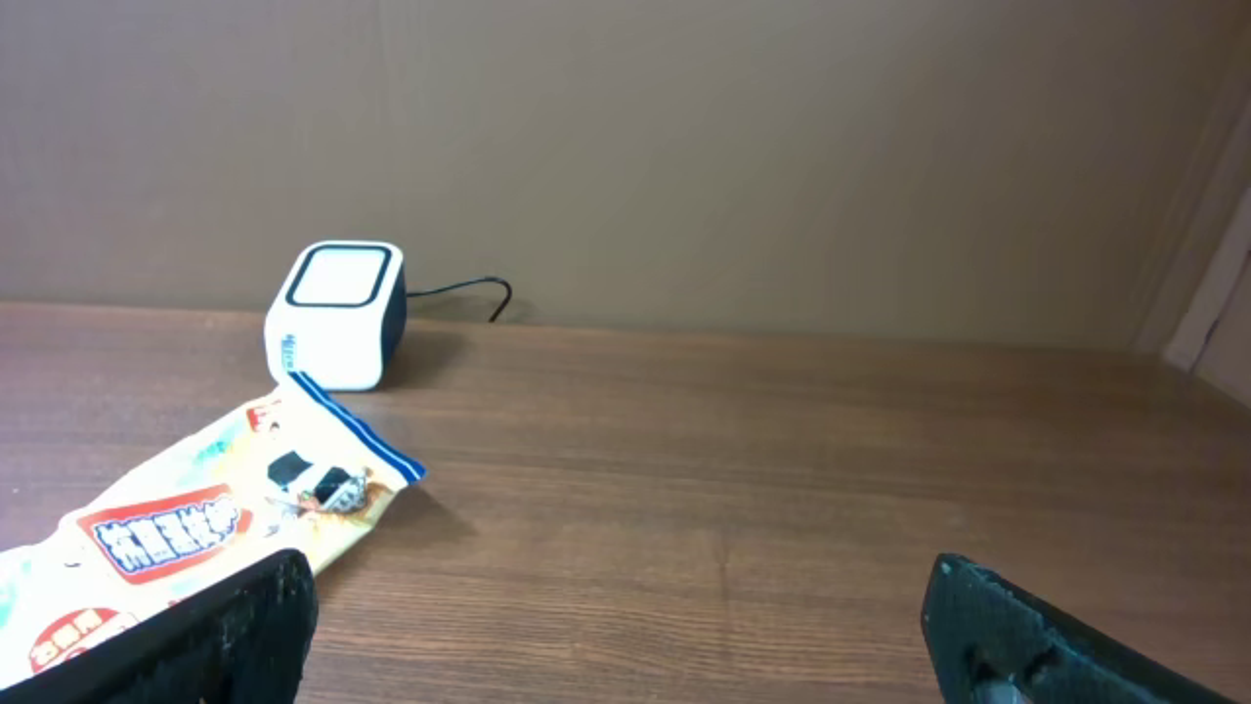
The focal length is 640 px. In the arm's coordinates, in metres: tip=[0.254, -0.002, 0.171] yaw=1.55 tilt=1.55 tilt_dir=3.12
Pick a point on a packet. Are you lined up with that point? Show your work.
Packet: pixel (284, 478)
Going straight down, the gripper lands: below the image
Error right in the image: about -0.173 m
Error up in the image: about 0.202 m
Image right, in the arm's axes = (cos(yaw), sin(yaw)) = (cos(1.55), sin(1.55)) = (0.021, 1.000)
Image up, in the arm's axes = (-sin(yaw), cos(yaw)) = (-1.000, 0.021)
Move = error right * image right + error up * image up = -0.173 * (0.021, 1.000) + 0.202 * (-1.000, 0.021) = (-0.206, -0.169) m
Target = tip + move = (0.254, -0.002) + (-0.206, -0.169) = (0.048, -0.171) m
Length of the move = sqrt((-0.206)^2 + (-0.169)^2) = 0.266 m
Lined up (within 0.02 m)? 0.266 >= 0.02, so no
